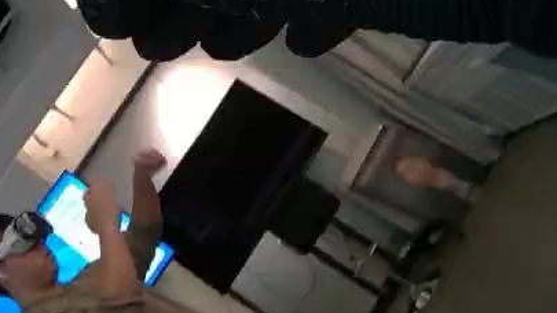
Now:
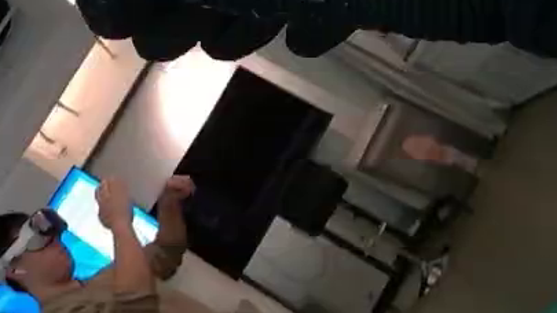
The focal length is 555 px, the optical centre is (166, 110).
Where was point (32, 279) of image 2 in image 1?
[15, 283]
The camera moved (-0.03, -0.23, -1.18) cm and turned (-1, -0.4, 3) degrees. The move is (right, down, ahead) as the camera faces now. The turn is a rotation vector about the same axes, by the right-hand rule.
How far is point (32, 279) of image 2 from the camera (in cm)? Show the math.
In image 1: (15, 283)
Lens distortion: small
Corrected for the turn = (15, 283) rotated by (1, 0.4, -3) degrees = (29, 280)
Shift in x = 29 - 32 = -3 px, too small to triangulate
Depth: about 125.0 cm
